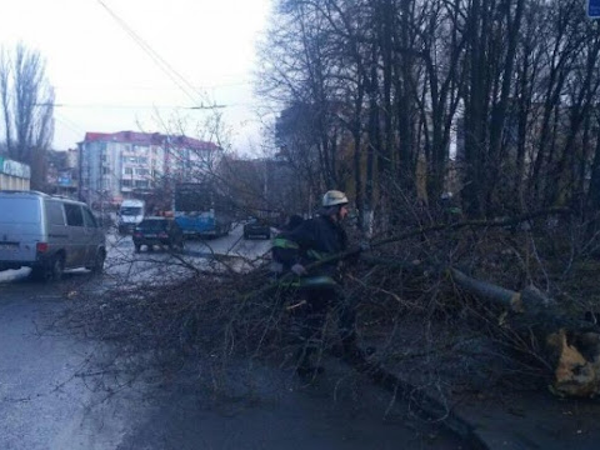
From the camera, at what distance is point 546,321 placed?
6.29 m

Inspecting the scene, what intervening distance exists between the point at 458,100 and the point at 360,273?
15.8m

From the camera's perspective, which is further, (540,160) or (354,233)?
(540,160)

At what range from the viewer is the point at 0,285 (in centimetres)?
1502

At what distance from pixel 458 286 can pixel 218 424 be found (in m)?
3.05

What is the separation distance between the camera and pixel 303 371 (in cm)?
737

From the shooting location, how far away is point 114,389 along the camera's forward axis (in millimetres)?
6809

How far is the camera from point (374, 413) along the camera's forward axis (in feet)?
20.8

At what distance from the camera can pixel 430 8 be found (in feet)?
72.9

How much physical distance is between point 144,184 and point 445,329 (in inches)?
261

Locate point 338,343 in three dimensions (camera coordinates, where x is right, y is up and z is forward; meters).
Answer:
(0.39, -1.21, 7.49)

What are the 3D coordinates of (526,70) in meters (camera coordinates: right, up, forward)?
(7.72, 5.26, 25.31)

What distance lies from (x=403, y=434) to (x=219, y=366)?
1951 mm

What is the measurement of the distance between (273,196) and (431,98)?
13881 millimetres

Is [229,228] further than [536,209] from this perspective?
Yes

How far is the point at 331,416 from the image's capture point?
20.3ft

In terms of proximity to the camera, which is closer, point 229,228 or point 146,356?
point 146,356

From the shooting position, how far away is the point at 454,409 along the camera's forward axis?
5951 millimetres

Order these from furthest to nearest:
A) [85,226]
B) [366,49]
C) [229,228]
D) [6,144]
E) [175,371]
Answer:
[6,144] > [366,49] > [85,226] > [229,228] > [175,371]

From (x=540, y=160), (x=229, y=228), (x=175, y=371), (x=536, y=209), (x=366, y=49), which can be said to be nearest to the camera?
(x=175, y=371)

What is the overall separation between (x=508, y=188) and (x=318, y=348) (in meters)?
3.55

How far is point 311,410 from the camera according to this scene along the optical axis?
637 cm

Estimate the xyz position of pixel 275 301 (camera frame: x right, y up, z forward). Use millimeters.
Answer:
(-266, -836, 7934)
